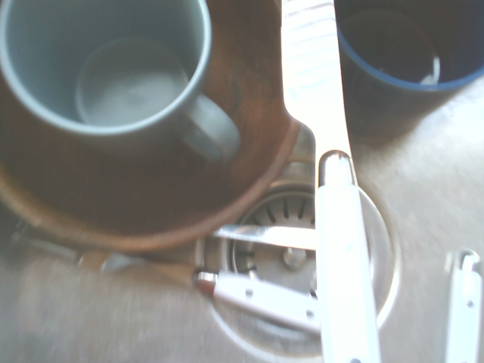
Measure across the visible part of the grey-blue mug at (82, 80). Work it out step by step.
True size ≈ 8.3 cm
Edges: (6, 80), (204, 80)
Size in pixels = 204 - 6 = 198 px
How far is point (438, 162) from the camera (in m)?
0.28
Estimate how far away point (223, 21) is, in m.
0.29
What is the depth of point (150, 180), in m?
0.27
